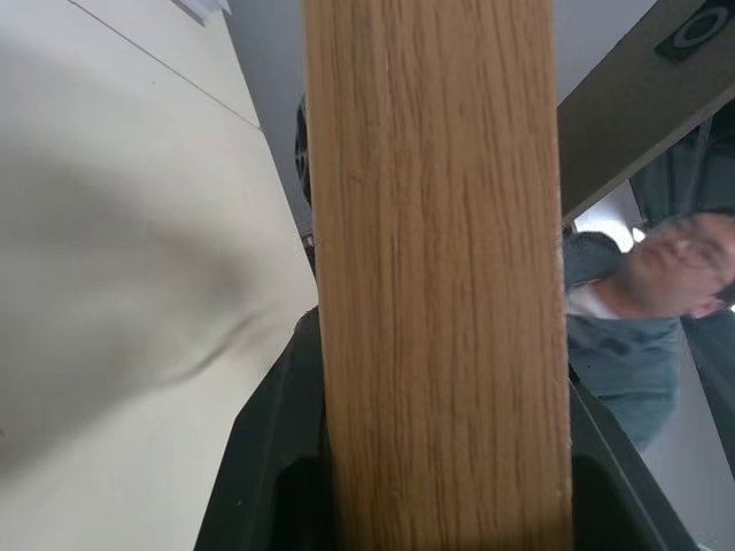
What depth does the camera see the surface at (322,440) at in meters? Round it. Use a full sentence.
From where the picture was taken, the surface at (322,440) is about 0.06 meters away.
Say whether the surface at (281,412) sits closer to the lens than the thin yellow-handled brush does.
The camera can't see the thin yellow-handled brush from here.
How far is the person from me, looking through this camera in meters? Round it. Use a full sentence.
Looking through the camera, the person is about 0.91 meters away.
